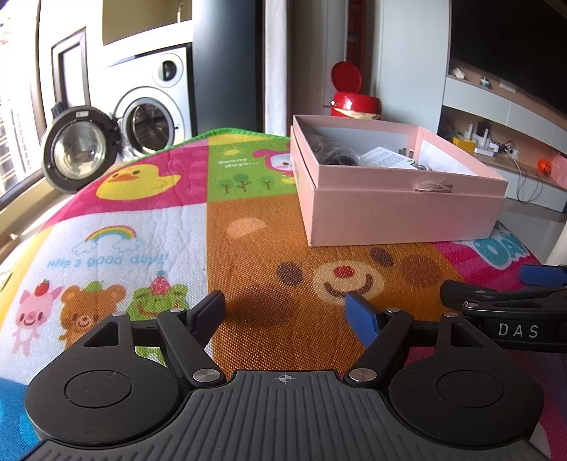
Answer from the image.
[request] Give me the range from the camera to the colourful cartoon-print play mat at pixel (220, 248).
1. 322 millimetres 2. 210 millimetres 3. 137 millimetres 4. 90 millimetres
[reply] 2
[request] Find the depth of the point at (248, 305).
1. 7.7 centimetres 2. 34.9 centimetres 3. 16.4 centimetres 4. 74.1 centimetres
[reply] 3
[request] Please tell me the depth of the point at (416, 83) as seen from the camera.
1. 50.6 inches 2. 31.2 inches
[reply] 1
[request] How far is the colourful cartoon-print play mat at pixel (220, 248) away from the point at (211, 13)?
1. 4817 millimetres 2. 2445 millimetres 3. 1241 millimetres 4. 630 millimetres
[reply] 3
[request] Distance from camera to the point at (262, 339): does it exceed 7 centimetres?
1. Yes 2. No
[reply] 1
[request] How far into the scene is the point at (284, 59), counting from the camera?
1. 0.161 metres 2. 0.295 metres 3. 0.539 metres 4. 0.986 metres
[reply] 4
